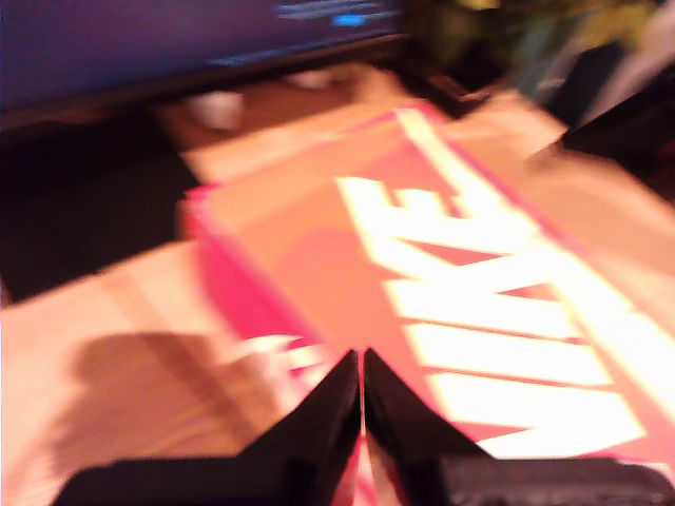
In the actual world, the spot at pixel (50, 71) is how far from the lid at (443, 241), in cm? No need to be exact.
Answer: The distance from the spot at pixel (50, 71) to the lid at (443, 241) is 25 centimetres.
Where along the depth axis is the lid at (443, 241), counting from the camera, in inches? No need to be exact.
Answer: Along the camera's viewing axis, the lid at (443, 241) is 13 inches out.
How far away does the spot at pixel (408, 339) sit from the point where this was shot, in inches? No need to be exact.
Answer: In this image, the depth of the spot at pixel (408, 339) is roughly 11 inches.
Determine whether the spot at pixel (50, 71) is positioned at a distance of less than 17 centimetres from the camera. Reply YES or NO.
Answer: NO.
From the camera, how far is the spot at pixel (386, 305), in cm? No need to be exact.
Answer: The distance between the lens and the spot at pixel (386, 305) is 29 centimetres.
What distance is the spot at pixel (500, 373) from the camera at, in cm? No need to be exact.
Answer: The spot at pixel (500, 373) sits 28 centimetres from the camera.
